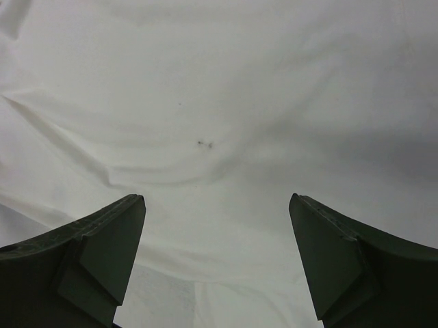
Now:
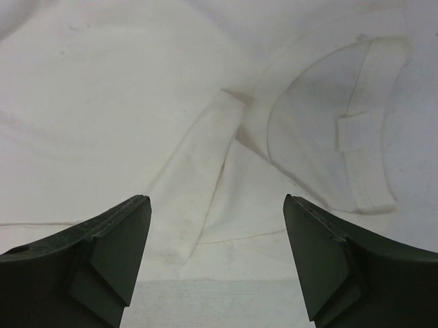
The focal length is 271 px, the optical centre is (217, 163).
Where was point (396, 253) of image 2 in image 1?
on the gripper
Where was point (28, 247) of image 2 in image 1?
on the gripper
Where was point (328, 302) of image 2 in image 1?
on the gripper
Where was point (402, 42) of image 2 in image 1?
out of view
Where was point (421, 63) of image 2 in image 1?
out of view
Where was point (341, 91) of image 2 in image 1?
out of view
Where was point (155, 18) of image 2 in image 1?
out of view
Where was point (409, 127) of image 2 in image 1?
out of view
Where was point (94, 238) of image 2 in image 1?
on the gripper
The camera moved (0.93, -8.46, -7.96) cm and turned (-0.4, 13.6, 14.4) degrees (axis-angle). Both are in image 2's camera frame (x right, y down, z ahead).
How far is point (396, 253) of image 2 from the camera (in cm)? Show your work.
Match in image 1: it moves with the camera, so can't triangulate
Depth ≈ 6.6 cm
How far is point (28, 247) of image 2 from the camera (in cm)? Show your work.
Match in image 1: it moves with the camera, so can't triangulate
Depth ≈ 7.5 cm
